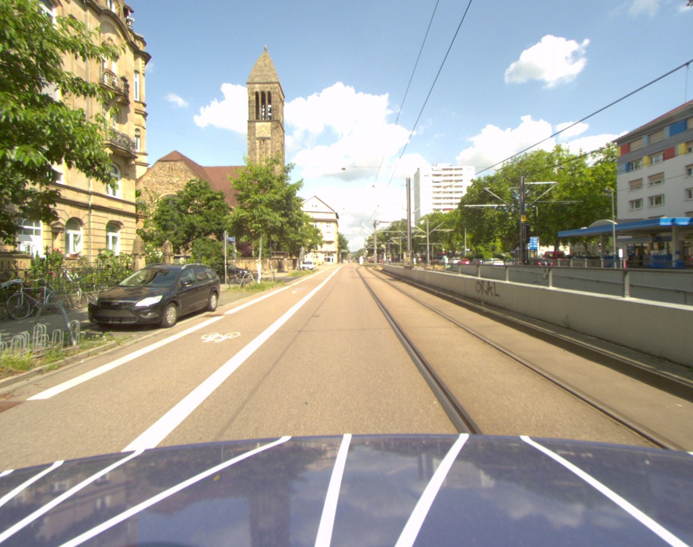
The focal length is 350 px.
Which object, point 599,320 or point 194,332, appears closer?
point 599,320

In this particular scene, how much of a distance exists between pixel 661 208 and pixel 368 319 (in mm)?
54457

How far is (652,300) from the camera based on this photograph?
13711 mm

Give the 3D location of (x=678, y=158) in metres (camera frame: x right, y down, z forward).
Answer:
(41.10, -14.26, 42.25)

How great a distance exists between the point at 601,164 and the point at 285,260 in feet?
182

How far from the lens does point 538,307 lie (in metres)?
7.44

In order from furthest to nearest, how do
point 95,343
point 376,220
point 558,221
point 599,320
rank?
point 558,221 → point 376,220 → point 95,343 → point 599,320

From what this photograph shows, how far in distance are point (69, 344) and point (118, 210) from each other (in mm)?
18537

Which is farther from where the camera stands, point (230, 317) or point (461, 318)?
point (230, 317)

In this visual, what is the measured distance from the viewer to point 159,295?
8.34 metres

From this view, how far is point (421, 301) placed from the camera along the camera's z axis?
1321 centimetres

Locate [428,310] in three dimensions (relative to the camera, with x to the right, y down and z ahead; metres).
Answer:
(2.62, 1.17, 11.07)

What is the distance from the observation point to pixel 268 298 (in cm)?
1550

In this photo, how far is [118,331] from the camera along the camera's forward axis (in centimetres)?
866

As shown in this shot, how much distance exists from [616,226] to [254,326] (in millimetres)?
44165

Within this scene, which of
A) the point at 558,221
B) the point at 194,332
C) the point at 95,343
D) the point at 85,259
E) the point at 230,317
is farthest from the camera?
the point at 558,221

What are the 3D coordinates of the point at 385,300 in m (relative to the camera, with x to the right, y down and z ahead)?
(1.58, 1.06, 13.96)

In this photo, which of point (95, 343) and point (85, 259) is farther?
point (85, 259)

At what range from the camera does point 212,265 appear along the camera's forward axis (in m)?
23.4

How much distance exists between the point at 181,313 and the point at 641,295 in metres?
17.2

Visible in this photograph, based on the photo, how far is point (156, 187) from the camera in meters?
57.5

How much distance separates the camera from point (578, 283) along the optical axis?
1818 cm

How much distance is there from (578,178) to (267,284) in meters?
64.0
